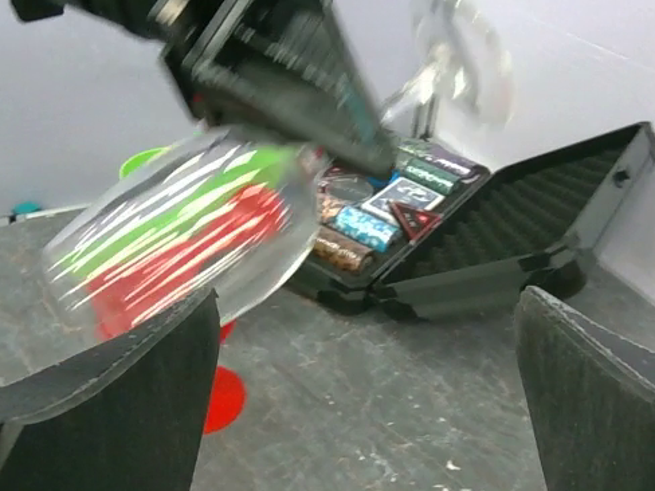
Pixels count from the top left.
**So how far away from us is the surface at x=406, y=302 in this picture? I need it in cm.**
I'd say 53.9 centimetres.

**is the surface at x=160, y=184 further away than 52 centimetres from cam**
No.

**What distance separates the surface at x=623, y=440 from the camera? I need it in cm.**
I'd estimate 8.2 centimetres.

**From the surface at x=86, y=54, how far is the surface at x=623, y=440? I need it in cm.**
My estimate is 76.5 centimetres.

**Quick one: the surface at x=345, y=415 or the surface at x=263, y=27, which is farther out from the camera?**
I'd go with the surface at x=345, y=415.

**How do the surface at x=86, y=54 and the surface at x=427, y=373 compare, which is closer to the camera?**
Going with the surface at x=427, y=373.

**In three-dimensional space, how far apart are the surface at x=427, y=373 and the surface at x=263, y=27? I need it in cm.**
~40.5 centimetres

